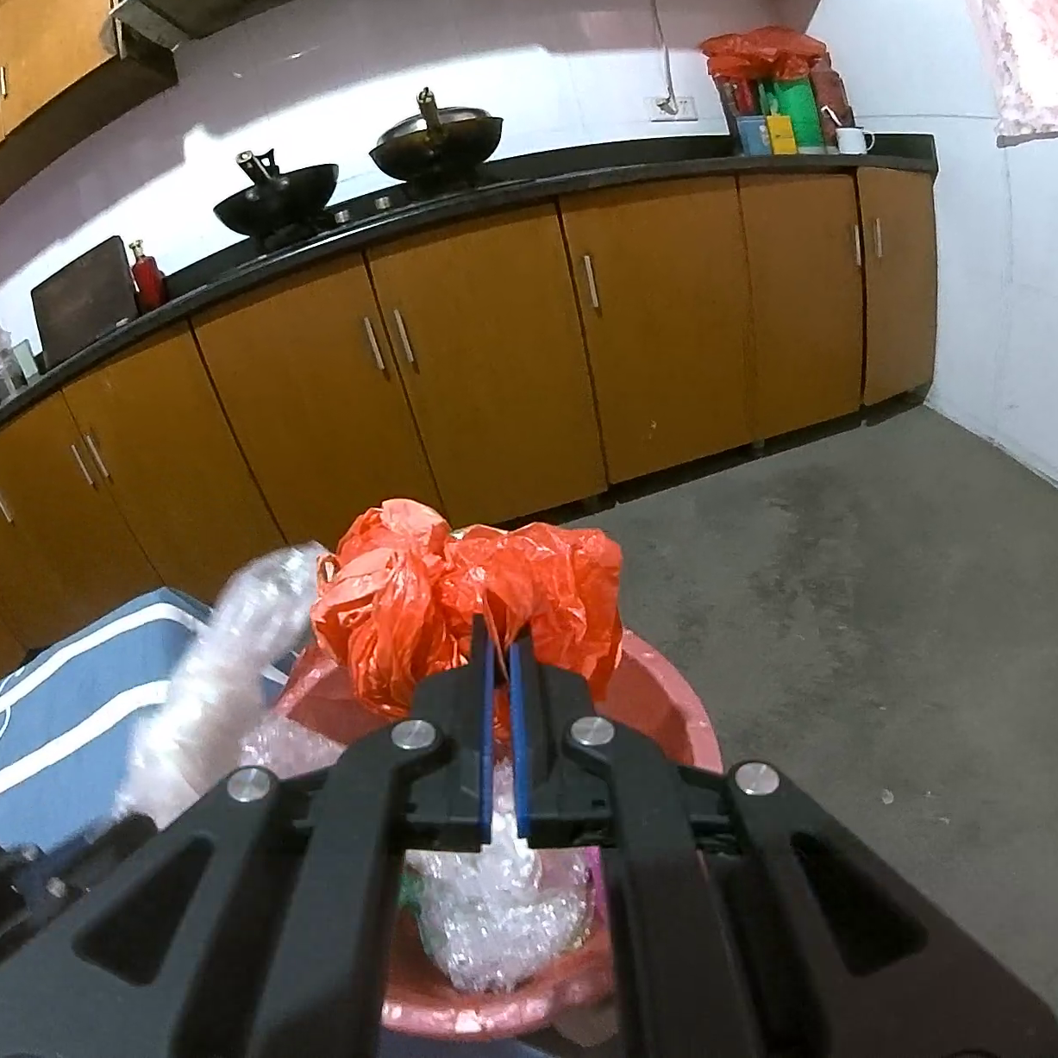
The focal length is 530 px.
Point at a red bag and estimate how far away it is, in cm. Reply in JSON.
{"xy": [404, 589], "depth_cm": 13.8}
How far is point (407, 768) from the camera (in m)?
0.072
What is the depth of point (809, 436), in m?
1.297
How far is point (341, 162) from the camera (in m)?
1.220
